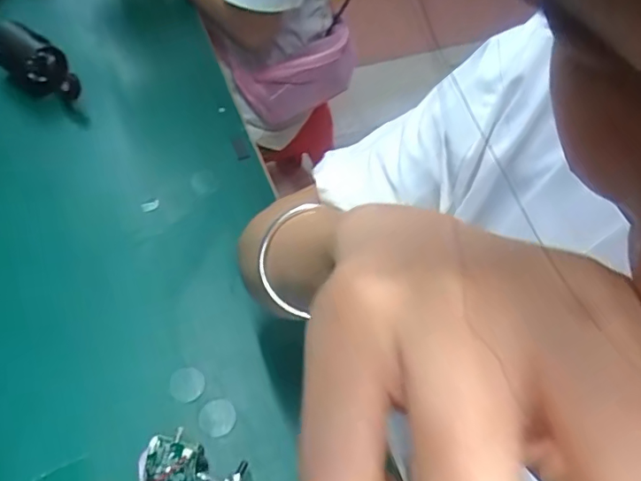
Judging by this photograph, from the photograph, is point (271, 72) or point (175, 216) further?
point (271, 72)

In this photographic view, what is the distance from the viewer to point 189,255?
488 millimetres

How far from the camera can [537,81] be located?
0.25 metres

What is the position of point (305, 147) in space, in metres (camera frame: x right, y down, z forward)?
(-0.031, -0.187, 1.014)

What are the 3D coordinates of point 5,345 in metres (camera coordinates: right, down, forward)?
(-0.280, 0.093, 0.449)

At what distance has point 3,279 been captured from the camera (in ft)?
1.54

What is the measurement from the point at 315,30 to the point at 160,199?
1.538ft

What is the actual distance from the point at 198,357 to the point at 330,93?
58.0cm

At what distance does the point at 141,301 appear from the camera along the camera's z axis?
1.515 feet

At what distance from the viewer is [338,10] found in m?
0.83

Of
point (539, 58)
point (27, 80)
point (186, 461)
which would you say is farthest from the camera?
point (27, 80)

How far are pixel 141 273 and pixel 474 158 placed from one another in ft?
1.10

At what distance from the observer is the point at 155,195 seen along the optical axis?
0.51 metres

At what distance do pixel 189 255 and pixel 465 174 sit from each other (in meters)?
0.30

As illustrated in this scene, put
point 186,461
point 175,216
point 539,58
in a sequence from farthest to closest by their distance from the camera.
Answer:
point 175,216
point 186,461
point 539,58

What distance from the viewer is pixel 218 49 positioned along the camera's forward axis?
29.96 inches

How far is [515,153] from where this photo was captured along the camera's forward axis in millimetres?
257

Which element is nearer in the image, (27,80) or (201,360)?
(201,360)

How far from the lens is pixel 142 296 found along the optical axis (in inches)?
18.30

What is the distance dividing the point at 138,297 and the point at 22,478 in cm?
16.8

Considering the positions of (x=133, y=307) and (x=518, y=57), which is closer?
(x=518, y=57)

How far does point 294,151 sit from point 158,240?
0.55 m

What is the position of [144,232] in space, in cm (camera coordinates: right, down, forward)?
(-17.4, -0.7, 49.9)
